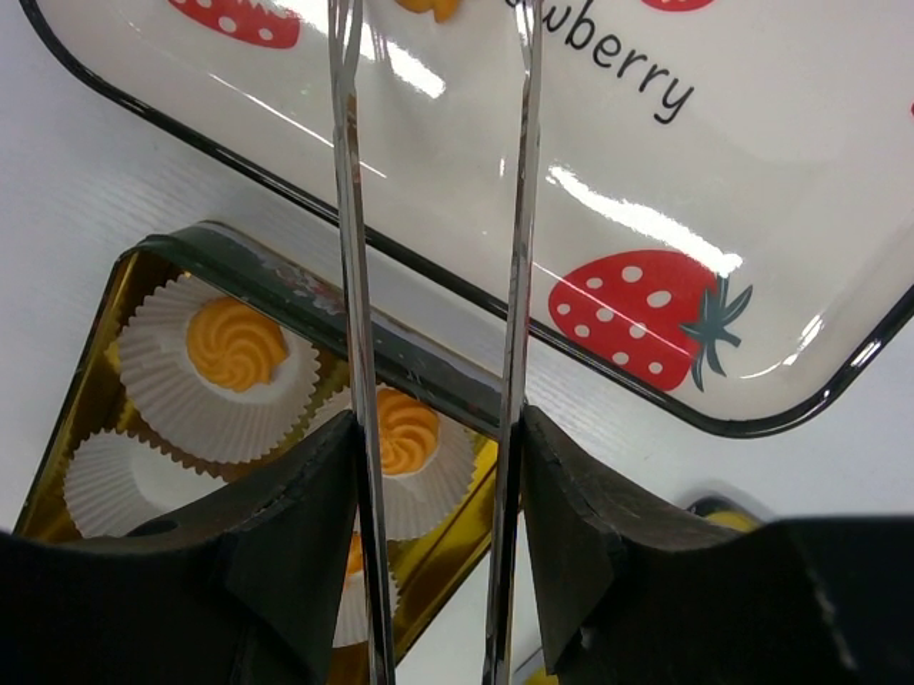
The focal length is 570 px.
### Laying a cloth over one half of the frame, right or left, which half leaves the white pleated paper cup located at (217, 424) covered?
Left

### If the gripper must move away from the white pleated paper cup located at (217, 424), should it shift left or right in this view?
Right

